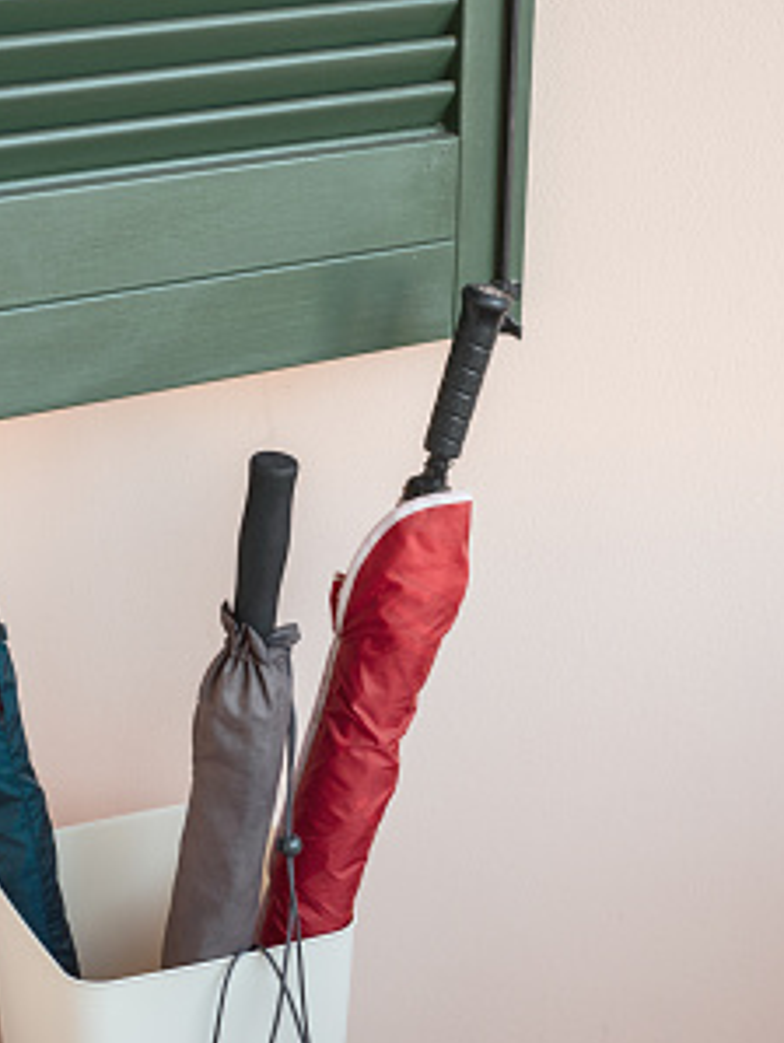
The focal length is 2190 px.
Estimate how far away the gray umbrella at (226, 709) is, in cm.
168.2
